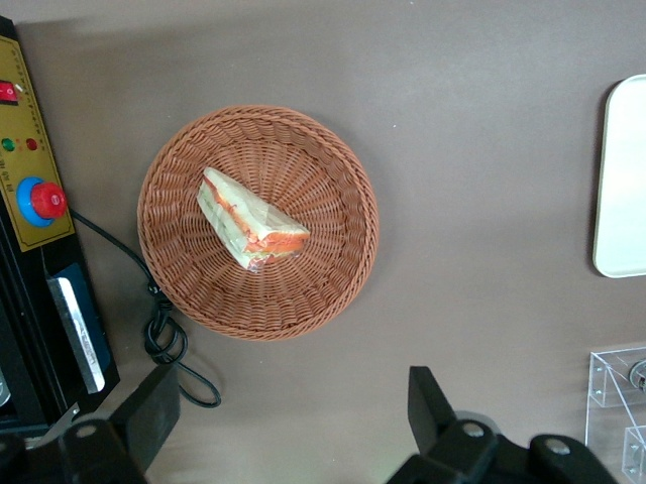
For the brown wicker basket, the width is 28.8 cm.
